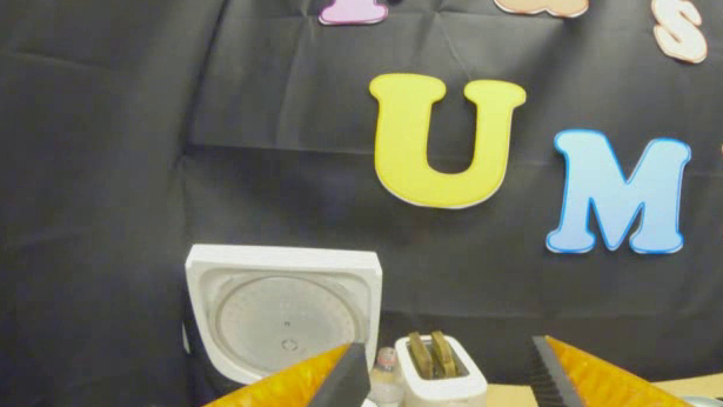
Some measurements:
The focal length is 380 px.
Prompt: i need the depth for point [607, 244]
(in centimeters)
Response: ~78.1 cm.

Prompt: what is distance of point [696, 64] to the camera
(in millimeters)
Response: ~648 mm.

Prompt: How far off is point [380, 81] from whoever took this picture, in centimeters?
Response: ~91.1 cm.

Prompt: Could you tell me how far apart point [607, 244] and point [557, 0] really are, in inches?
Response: ~29.8 in.

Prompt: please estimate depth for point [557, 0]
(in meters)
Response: ~0.765 m.

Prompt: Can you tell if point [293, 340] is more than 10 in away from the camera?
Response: Yes.

